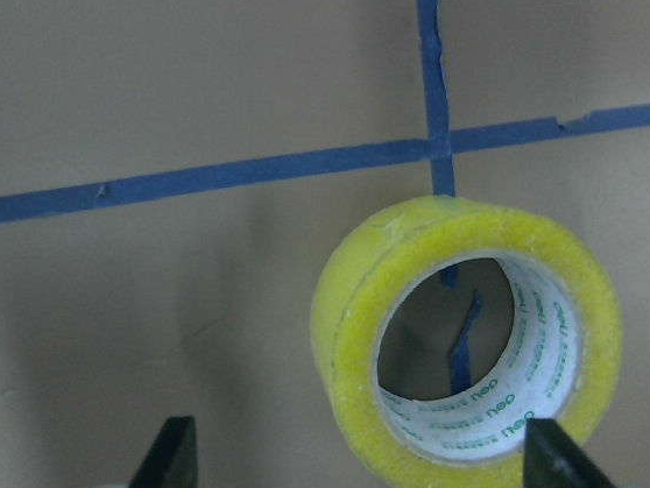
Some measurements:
Q1. Let me know the depth of the spot at (622, 254).
A1. The spot at (622, 254) lies at roughly 25.5 cm from the camera.

Q2. What depth does the camera see the spot at (572, 151) at?
A2. Along the camera's viewing axis, the spot at (572, 151) is 24.3 cm out.

Q3. In three-dimensional space, how far apart are the spot at (629, 482) and the spot at (622, 254)?
A3. The spot at (629, 482) and the spot at (622, 254) are 11.9 cm apart.

Q4. depth from camera for the spot at (386, 54)
A4. By my estimate, the spot at (386, 54) is 22.2 cm from the camera.

Q5. Is it the spot at (341, 414) or the spot at (221, 327) that's farther from the camera?
A5. Given the spot at (341, 414) and the spot at (221, 327), the farther one from the lens is the spot at (221, 327).

